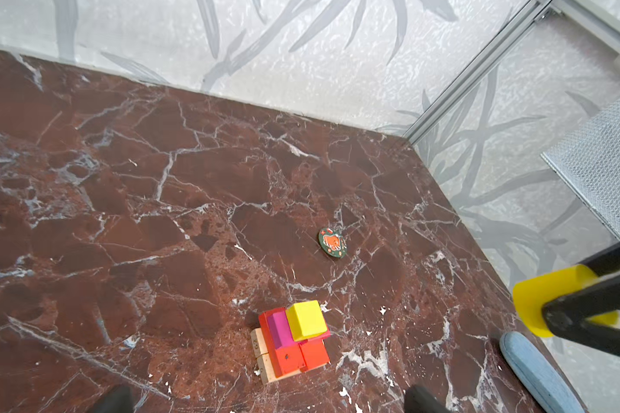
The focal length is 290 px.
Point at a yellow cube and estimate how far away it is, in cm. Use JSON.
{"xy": [306, 323], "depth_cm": 27.6}
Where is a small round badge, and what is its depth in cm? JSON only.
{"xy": [330, 236], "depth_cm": 44.3}
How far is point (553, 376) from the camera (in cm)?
46.9
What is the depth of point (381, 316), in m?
0.418
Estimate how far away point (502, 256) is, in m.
0.685
